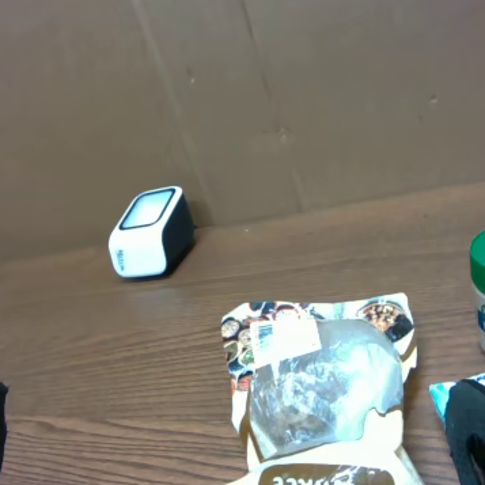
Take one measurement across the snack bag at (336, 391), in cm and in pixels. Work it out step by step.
Actual size: about 11.5 cm
Endpoints: (232, 398), (403, 388)
Size in the image = sqrt((403 - 232)^2 + (398 - 388)^2) = 171 px
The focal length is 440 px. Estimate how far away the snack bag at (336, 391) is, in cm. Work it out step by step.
Depth = focal length * actual size / size in the image = 440 * 11.5 / 171 = 29.6 cm
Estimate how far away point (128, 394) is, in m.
0.40
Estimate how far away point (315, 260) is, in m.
0.51
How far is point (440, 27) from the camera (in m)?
0.48
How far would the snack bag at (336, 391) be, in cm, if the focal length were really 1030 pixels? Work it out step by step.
Depth = focal length * actual size / size in the image = 1030 * 11.5 / 171 = 69.3 cm
